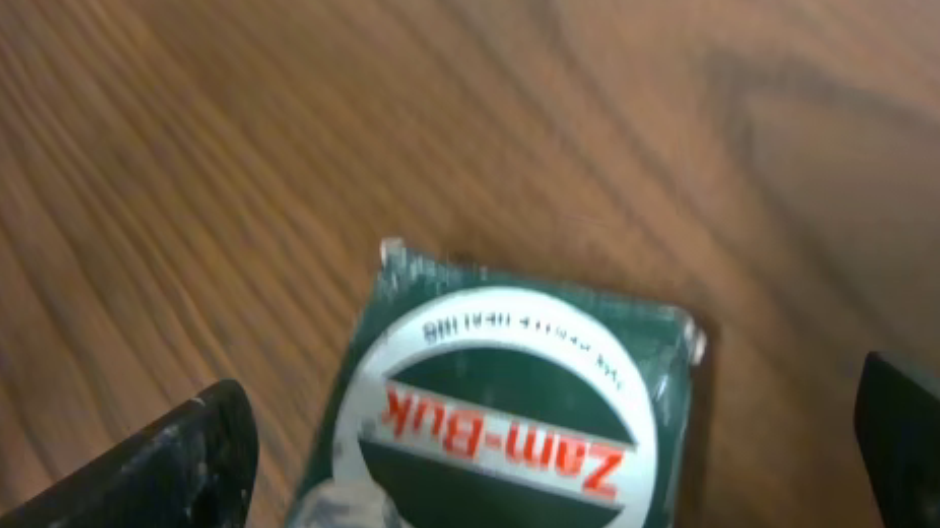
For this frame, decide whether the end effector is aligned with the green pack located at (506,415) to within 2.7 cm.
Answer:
Yes
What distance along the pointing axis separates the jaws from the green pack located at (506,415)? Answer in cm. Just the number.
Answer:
1.7
